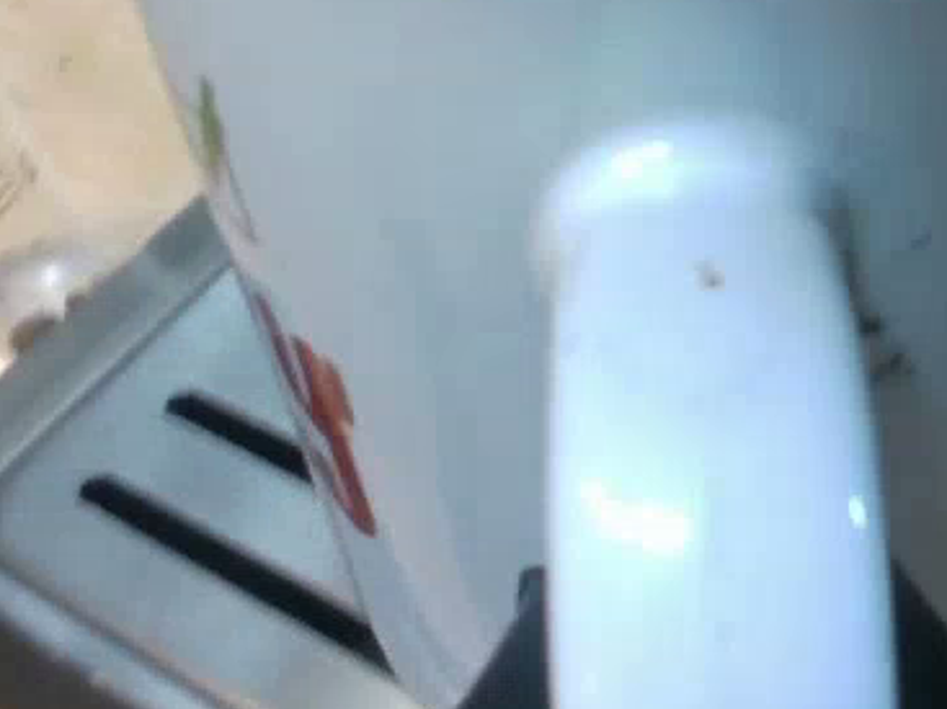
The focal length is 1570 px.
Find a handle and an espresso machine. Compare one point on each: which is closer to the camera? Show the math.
Handle: pixel (721, 645), depth ≈ 7.3 cm
Espresso machine: pixel (125, 653), depth ≈ 18.5 cm
Compare the depths: 7.3 < 18.5
Answer: handle
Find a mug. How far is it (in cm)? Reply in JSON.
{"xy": [669, 52], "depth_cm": 9.3}
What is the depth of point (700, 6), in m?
0.091
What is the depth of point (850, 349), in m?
0.085
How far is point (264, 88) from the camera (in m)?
0.104
